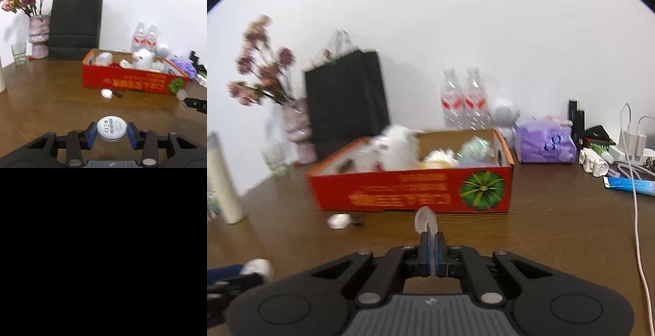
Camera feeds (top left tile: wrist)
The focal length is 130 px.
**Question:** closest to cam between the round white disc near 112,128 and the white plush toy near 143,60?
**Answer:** the round white disc

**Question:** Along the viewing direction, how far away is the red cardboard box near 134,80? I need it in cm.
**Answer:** 34.6cm

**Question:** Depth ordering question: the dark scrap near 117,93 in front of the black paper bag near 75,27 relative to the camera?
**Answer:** yes

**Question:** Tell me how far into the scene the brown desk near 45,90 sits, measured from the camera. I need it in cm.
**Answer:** 33.6cm

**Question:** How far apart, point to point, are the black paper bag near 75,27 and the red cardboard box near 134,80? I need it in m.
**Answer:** 0.390m

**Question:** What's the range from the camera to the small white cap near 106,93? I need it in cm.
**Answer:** 32.6cm

